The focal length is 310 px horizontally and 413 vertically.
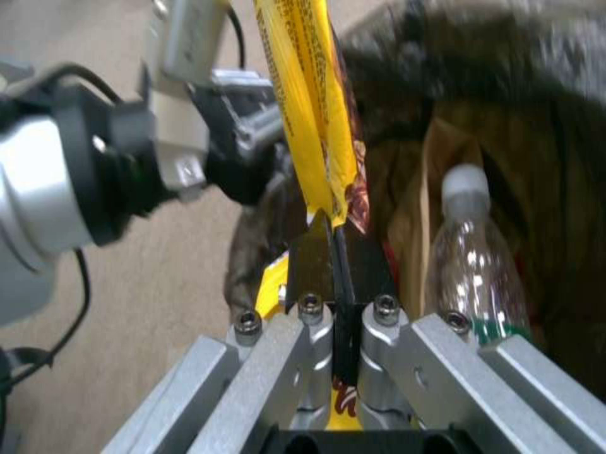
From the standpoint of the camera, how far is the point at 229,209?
77.5 cm

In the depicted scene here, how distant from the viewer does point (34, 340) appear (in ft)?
2.680
